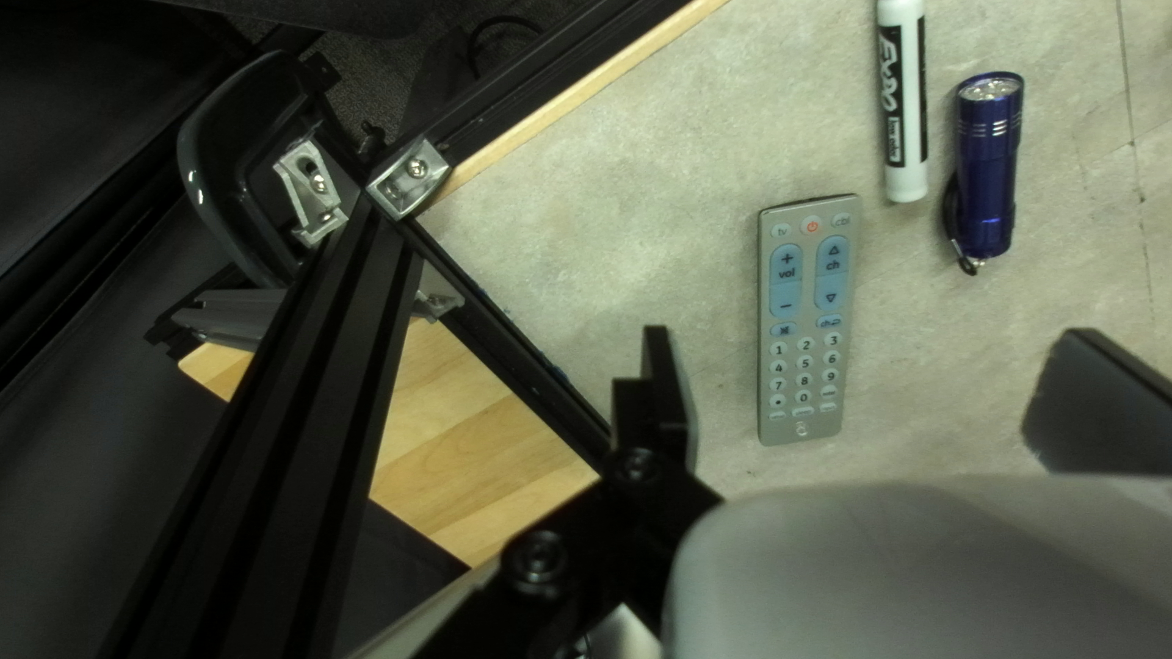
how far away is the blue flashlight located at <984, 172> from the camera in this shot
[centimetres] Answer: about 29.7cm
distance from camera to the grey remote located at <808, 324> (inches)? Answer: about 13.3in
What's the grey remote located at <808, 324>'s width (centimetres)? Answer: about 4.9cm
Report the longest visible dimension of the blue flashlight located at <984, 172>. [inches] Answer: about 3.9in
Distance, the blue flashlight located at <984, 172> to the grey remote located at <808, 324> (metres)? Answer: about 0.104m
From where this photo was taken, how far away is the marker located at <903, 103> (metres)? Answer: about 0.277m
